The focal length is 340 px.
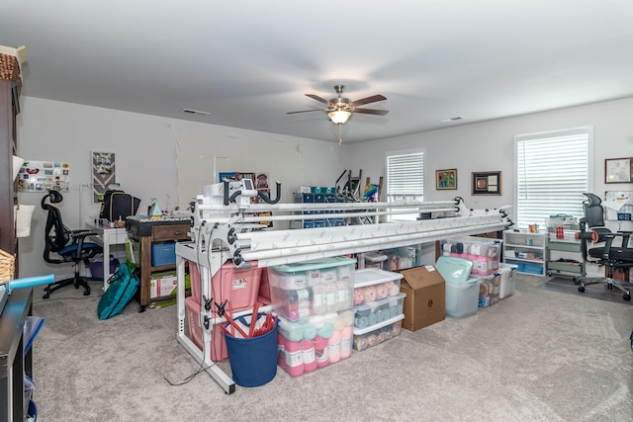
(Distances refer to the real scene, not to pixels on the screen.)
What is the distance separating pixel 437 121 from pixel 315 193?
2711 mm

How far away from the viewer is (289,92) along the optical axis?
4.13 meters

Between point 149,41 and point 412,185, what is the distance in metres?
5.31

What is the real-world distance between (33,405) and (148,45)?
2637mm

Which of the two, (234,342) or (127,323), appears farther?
(127,323)

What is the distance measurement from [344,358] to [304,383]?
1.37 ft

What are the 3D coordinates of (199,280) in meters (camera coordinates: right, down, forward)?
(-0.86, 0.51, 2.52)

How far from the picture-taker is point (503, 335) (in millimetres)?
2793

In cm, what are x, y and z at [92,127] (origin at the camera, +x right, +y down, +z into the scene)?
(-311, -115, 476)

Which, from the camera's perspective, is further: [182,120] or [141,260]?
[182,120]

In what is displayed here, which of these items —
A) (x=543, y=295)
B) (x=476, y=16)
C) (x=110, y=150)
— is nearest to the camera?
(x=476, y=16)

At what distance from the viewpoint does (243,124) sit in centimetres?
592

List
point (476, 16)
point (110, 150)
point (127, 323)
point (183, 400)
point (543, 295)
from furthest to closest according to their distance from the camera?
1. point (110, 150)
2. point (543, 295)
3. point (127, 323)
4. point (476, 16)
5. point (183, 400)

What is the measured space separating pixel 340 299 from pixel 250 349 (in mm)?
702

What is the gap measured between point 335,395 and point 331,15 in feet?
8.11

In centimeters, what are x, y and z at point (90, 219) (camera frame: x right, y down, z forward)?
(-312, 12, 473)

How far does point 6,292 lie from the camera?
1.07 meters

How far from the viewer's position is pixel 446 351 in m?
2.52

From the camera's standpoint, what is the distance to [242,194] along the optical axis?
81.7 inches

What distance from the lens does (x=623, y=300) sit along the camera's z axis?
3672 millimetres

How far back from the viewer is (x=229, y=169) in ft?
20.2

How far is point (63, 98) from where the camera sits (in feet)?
14.3

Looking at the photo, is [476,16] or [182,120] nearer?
[476,16]
